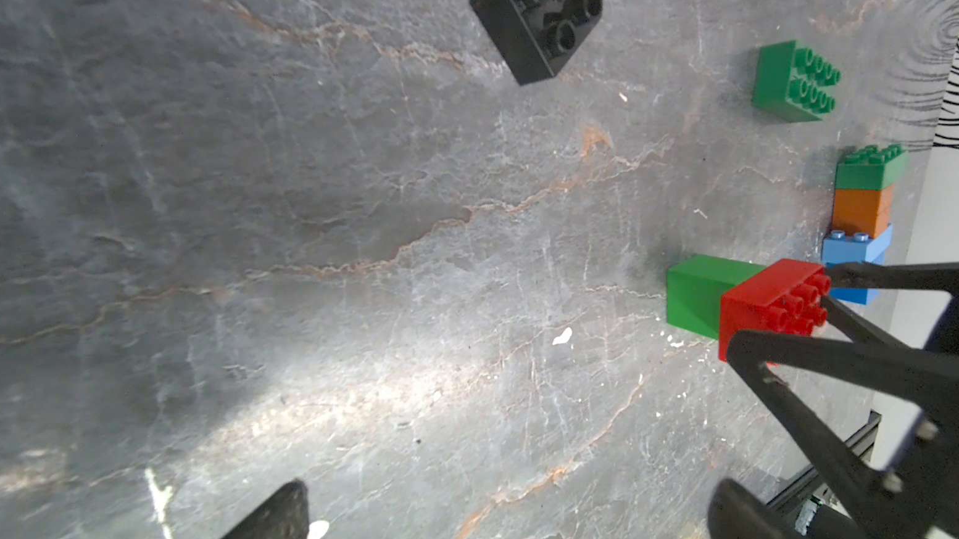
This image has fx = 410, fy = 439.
how far ahead along the gripper direction is the blue brick at <845, 248>
Report lengths in centimeters. Format: JSON
Answer:
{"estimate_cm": 25.6}
how far ahead along the gripper direction is the green square brick at <869, 169>
Report lengths in centimeters. Format: JSON
Answer:
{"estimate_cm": 27.0}
The blue brick at <845, 248> — left of the gripper or not? Format: JSON
Answer:
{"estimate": false}
how far should the hand go to the side and up or down to be in front of the green square brick at <869, 169>
Report lengths in centimeters. Format: JSON Count right and up as positive.
Answer:
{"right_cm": 29.7, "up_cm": 0.1}
